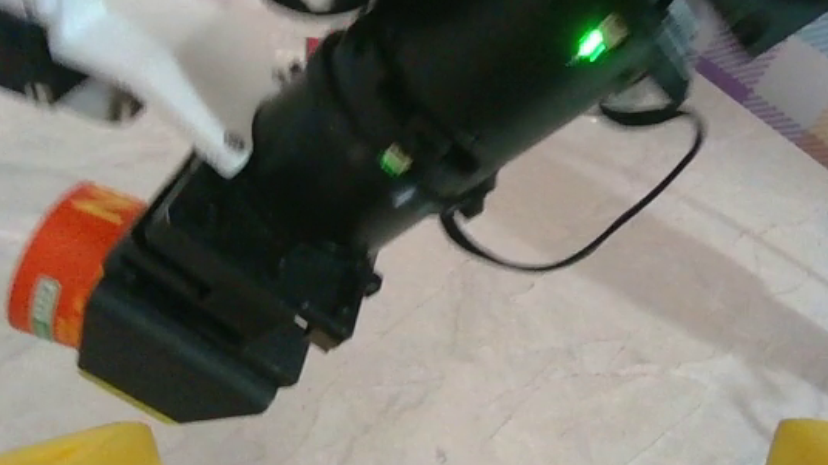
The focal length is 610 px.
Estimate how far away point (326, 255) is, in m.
0.172
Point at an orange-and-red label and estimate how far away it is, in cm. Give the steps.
Position in the image: (59, 269)
Edges: (35, 334), (105, 187)
Size in the image = sqrt((105 - 35)**2 + (334 - 187)**2) = 163 px
Real size ~ 5.5 cm
Distance from the camera = focal length * real size / size in the image = 610 * 5.5 / 163 = 20.6 cm
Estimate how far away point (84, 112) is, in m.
0.159
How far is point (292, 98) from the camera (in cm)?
15.9
